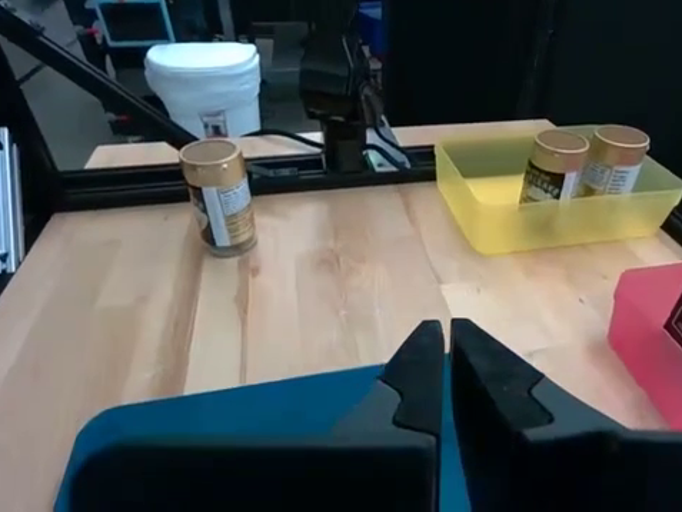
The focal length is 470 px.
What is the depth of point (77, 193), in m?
0.56
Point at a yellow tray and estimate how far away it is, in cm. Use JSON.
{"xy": [505, 226], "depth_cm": 49.5}
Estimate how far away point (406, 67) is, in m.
1.43
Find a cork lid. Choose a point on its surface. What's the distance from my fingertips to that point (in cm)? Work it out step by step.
Where the fingertips would meet: at (444, 335), depth ≈ 10.9 cm
Cork lid: at (559, 146), depth ≈ 48.5 cm
Ahead = object depth - fingertip depth = 48.5 - 10.9 = 37.6 cm
Right of the fingertips ≈ 15.7 cm
Down from the fingertips ≈ -13.3 cm
Total distance = sqrt(ahead^2 + right^2 + down^2) = sqrt(37.6^2 + 15.7^2 + (-13.3)^2) = 42.9 cm
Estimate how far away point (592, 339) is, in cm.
42.2
